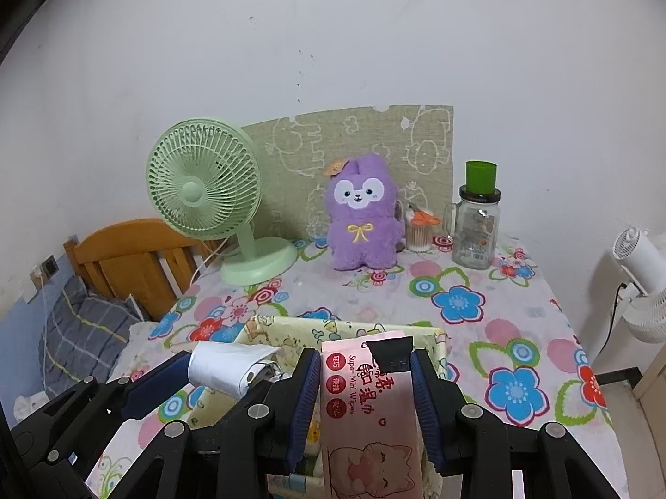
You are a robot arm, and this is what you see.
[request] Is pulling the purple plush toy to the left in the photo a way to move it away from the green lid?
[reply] Yes.
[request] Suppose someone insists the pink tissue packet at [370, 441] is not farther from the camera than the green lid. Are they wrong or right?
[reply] Right.
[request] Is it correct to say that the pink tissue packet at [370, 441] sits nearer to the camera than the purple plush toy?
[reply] Yes.
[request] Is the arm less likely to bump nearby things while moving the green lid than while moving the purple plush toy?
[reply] Yes.
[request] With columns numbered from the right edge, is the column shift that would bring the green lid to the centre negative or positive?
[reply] Positive.
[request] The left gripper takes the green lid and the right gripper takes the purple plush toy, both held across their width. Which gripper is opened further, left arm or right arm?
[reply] Right arm.
